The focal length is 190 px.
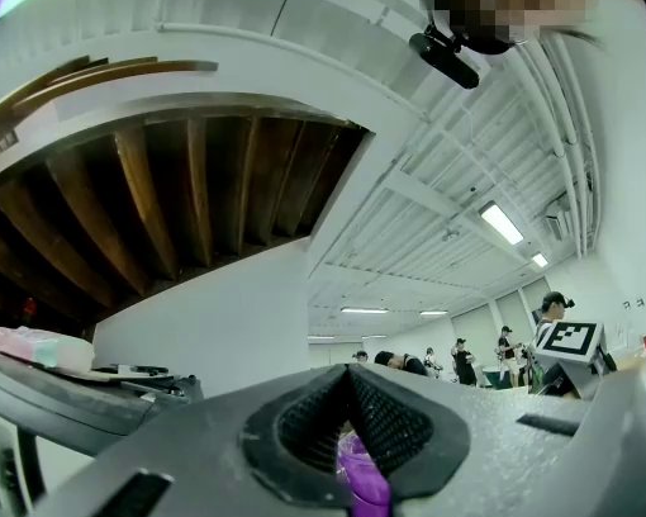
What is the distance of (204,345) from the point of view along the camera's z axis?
129.2 centimetres

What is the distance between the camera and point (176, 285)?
53.16 inches

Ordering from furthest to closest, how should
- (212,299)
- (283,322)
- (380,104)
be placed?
(283,322)
(212,299)
(380,104)

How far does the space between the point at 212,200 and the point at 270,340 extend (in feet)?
3.872

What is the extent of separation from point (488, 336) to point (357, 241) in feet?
15.756

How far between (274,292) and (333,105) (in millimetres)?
1514

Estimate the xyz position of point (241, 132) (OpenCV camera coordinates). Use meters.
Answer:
(-0.396, -0.600, 0.805)

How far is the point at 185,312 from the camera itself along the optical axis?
131.8 cm

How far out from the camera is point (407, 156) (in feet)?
3.833

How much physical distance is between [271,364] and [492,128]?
2761mm

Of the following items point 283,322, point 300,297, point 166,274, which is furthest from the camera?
point 300,297

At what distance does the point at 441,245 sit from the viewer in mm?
2533

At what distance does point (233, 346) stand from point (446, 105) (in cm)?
221.5

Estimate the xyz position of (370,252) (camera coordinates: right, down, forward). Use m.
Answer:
(0.683, -0.086, 2.698)

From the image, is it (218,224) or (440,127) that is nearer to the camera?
(440,127)

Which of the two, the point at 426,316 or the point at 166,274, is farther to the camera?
the point at 426,316

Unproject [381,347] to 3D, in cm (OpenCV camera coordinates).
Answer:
(186.2, 287.8, 556.8)

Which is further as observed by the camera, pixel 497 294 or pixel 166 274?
pixel 497 294

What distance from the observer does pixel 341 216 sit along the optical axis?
5.594ft

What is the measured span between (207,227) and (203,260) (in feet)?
1.082

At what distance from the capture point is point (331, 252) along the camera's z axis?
2.202m

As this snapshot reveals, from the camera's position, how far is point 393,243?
252.8 centimetres

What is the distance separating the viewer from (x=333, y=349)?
17.562 ft
